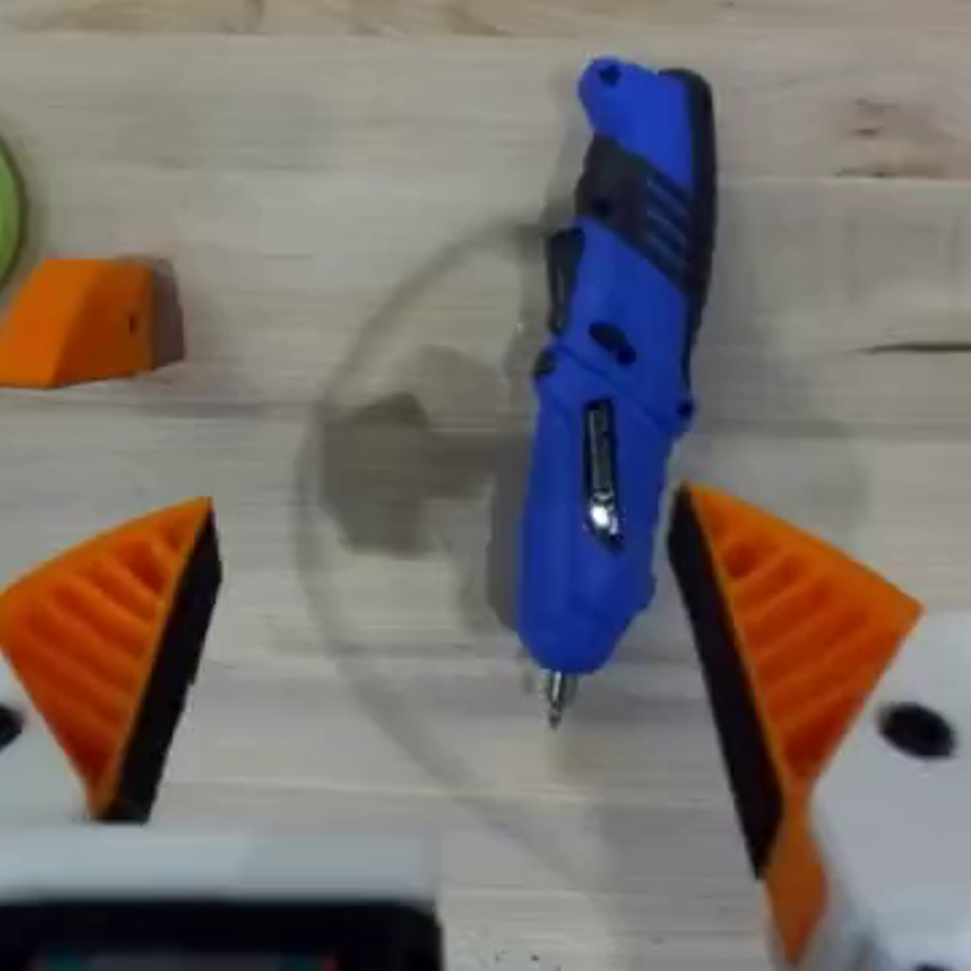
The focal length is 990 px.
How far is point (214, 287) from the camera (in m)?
0.363
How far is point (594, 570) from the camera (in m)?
0.326
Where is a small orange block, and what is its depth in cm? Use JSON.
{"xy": [76, 327], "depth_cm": 29.5}
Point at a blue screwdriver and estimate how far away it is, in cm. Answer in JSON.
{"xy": [629, 257], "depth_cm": 31.6}
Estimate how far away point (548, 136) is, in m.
0.348
